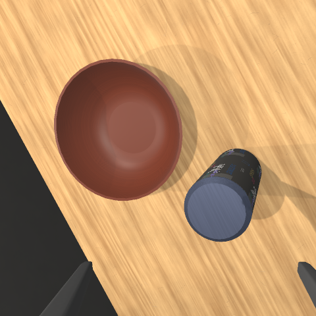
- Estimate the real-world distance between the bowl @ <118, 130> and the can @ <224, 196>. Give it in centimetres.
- Looks like 20.4 cm.
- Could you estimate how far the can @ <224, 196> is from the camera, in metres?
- Around 0.247 m.
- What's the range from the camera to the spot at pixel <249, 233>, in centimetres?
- Its depth is about 38.4 cm.
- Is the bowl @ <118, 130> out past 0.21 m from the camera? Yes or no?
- Yes
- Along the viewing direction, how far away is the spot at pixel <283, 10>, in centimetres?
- 32.7 cm.
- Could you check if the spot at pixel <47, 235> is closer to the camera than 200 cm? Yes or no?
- Yes
